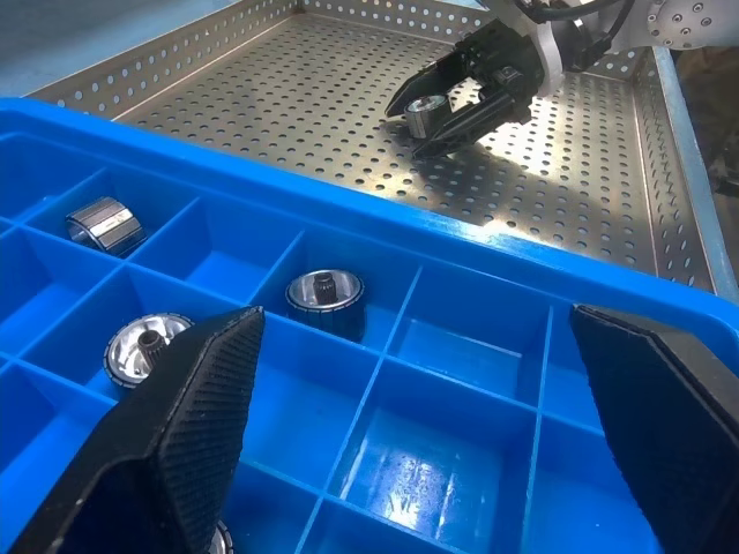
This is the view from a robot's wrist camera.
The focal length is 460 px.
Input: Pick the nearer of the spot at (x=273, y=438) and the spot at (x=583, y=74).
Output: spot at (x=273, y=438)
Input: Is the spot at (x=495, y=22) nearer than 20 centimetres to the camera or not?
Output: No
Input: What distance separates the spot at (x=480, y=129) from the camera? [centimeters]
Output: 32.1
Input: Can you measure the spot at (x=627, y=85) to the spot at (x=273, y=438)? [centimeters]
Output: 51.4
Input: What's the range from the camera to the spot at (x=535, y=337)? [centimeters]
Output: 19.6
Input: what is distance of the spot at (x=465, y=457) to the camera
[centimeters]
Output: 17.6
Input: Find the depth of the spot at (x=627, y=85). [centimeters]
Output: 47.6
